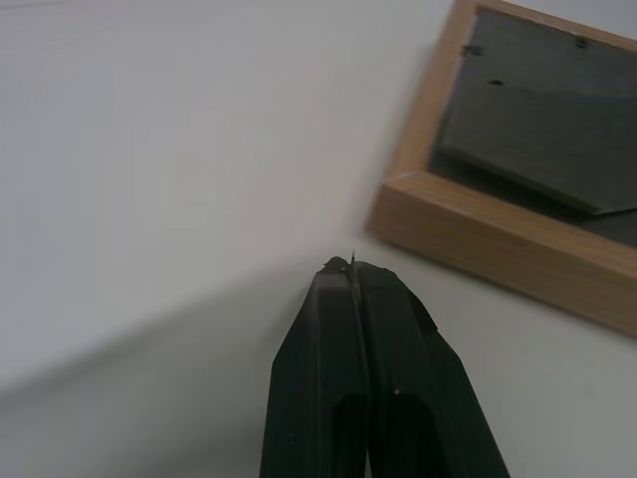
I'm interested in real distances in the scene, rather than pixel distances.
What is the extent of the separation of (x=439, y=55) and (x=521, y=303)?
9.1 centimetres

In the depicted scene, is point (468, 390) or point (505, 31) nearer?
point (468, 390)

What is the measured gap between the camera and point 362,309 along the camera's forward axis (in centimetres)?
7.1

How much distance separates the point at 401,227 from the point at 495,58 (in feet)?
0.26

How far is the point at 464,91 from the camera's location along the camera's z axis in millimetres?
121

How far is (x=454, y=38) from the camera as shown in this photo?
14.7 centimetres

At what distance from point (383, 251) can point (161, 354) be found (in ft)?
0.21

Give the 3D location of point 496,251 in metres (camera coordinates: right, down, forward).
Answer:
(0.046, 0.003, 0.101)

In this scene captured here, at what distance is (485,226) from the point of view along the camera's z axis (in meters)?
0.10

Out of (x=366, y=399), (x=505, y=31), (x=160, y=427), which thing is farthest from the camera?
(x=505, y=31)

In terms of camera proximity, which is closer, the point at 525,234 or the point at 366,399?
the point at 366,399

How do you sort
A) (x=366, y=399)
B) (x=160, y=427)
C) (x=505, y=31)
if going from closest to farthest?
(x=366, y=399) < (x=160, y=427) < (x=505, y=31)

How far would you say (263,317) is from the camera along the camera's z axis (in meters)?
0.10

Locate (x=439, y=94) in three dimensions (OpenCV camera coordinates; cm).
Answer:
(3.8, -4.6, 12.3)

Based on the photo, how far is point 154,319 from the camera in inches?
3.90

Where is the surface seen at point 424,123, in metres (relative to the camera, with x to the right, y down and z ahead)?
(0.031, -0.034, 0.114)

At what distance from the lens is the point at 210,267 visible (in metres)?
0.11

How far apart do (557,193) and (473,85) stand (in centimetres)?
4.9

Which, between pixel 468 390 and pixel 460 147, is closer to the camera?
pixel 468 390

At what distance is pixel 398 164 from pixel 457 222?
0.070ft

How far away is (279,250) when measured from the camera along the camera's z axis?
0.11m

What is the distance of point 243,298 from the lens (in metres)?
0.10

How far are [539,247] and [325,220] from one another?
0.06 meters
